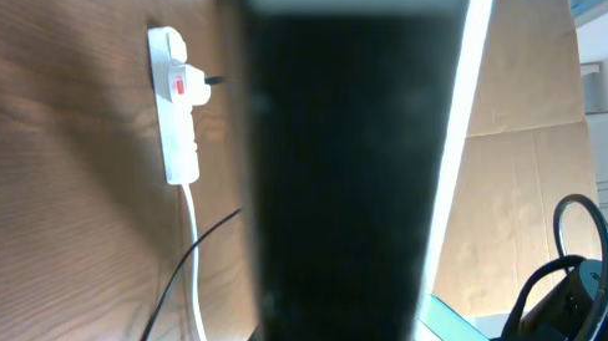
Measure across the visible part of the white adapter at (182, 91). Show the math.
True span ≈ 20.7 cm
Opposite edges: (174, 29), (194, 181)
Apparent span = √((194 - 174)² + (181 - 29)²) = 153 px
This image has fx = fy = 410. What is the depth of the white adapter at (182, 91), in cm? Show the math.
Depth = focal length · true span / apparent span = 410 · 20.7 / 153 = 55.5 cm
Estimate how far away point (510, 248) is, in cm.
92.2
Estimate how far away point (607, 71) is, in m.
3.041
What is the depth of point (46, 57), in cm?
33.8
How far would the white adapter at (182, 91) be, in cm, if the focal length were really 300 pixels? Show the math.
Depth = focal length · true span / apparent span = 300 · 20.7 / 153 = 40.6 cm
